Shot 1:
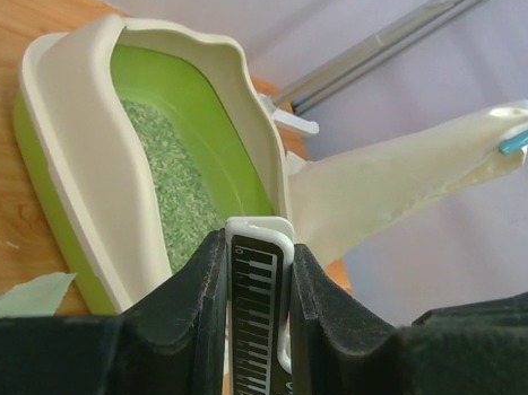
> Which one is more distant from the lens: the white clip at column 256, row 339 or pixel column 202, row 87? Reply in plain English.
Ranking the white clip at column 256, row 339 and pixel column 202, row 87 by depth, the farther comes out as pixel column 202, row 87.
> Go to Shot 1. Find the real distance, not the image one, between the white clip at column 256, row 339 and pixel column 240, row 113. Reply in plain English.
The Euclidean distance from the white clip at column 256, row 339 to pixel column 240, row 113 measures 44.5 centimetres.
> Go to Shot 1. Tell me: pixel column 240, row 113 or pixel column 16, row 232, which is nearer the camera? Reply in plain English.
Of the two, pixel column 240, row 113 and pixel column 16, row 232, the one nearest the camera is pixel column 16, row 232.
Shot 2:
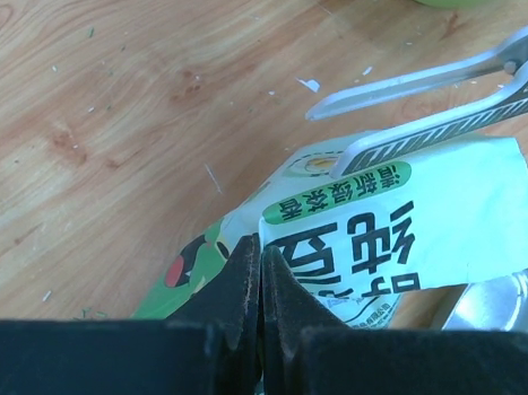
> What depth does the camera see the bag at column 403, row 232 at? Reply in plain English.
From where the picture was taken, the bag at column 403, row 232 is about 16.4 centimetres away.
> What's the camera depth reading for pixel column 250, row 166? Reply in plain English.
Looking through the camera, pixel column 250, row 166 is about 29.8 centimetres away.
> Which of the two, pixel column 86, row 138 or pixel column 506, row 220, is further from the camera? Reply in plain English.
Between pixel column 86, row 138 and pixel column 506, row 220, the one lying at greater depth is pixel column 86, row 138.
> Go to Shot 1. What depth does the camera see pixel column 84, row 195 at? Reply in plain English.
Relative to the camera, pixel column 84, row 195 sits at a depth of 36.0 centimetres.
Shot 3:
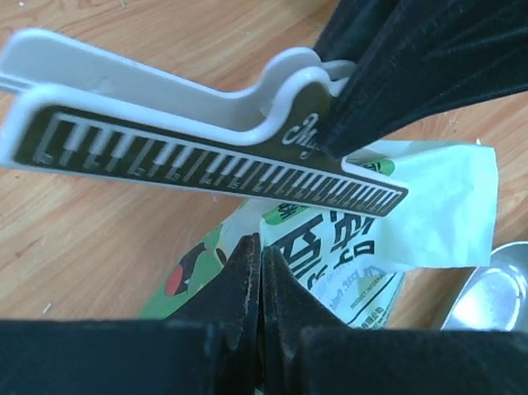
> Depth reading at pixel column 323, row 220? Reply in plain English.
The distance from the camera to pixel column 323, row 220 is 15.5 centimetres.
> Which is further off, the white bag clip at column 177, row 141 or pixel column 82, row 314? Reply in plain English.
Of the two, the white bag clip at column 177, row 141 and pixel column 82, row 314, the farther is pixel column 82, row 314.
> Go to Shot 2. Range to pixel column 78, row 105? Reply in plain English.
The camera is separated from pixel column 78, row 105 by 29.0 centimetres.
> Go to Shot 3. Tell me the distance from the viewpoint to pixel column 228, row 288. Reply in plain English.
The depth of pixel column 228, row 288 is 9.9 centimetres.
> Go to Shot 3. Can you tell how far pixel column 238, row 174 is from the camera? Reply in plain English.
The estimated depth of pixel column 238, row 174 from the camera is 11.9 centimetres.
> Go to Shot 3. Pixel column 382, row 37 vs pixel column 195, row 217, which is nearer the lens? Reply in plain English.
Comparing how far pixel column 382, row 37 and pixel column 195, row 217 are from the camera, the nearer is pixel column 382, row 37.
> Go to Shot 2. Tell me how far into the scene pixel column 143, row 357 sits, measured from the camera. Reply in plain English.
The camera's distance to pixel column 143, row 357 comes out to 3.2 centimetres.
